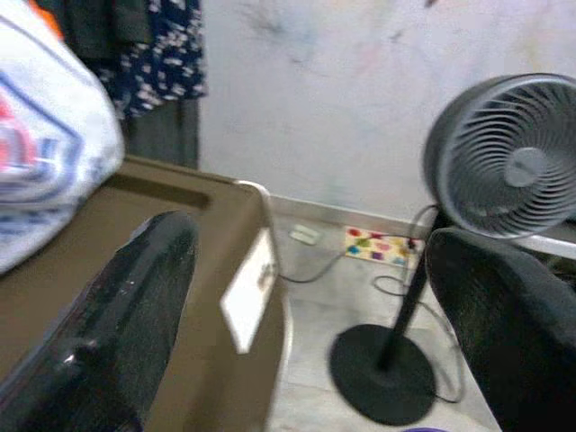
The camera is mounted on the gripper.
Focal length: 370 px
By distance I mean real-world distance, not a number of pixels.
Query: Straight-line distance, the spot at pixel [299, 390] to the spot at pixel [259, 336]? Tell me briefly.
Result: ~69.1 centimeters
Query: Straight-line distance, the spot at pixel [538, 178] to the spot at pixel [132, 103]? Tell me briefly.
Result: ~81.1 centimeters
Query: Straight-line distance, the spot at pixel [148, 114] to the spot at pixel [40, 52]? Tell me briefly.
Result: ~83.7 centimeters
Query: Range to the spot at pixel [259, 336]? Answer in a sentence.
Result: The depth is 30.6 centimeters.
